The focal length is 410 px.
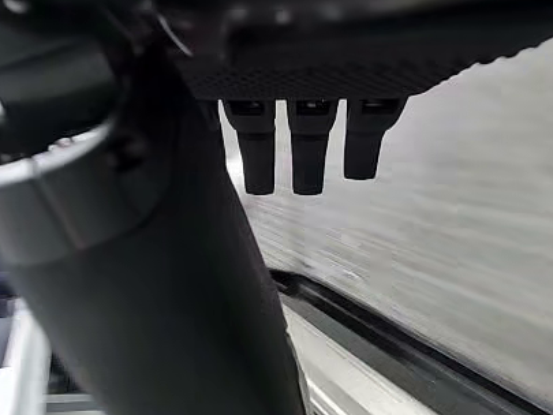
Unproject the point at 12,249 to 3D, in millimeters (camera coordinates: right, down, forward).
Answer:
(-30, 5, 47)

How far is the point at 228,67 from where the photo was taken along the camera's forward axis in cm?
6.3

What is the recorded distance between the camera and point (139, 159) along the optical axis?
0.154 ft

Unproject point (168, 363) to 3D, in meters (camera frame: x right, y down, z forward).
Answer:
(-0.015, 0.021, 0.057)

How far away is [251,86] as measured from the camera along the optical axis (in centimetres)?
7.9

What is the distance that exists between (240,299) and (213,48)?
0.04 meters

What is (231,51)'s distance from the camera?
5.6 cm

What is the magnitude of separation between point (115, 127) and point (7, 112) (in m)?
0.01

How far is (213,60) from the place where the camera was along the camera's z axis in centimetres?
5.9

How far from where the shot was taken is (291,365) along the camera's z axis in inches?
2.92

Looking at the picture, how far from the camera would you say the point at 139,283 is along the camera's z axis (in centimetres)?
5.1

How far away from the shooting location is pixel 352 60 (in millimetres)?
63

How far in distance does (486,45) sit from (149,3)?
0.04 metres

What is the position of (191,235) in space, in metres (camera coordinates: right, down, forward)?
(-0.011, 0.004, 0.052)

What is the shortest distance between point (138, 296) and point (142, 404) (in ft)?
0.06

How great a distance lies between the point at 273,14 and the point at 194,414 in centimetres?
5.7

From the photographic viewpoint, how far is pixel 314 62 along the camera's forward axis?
6.3 cm
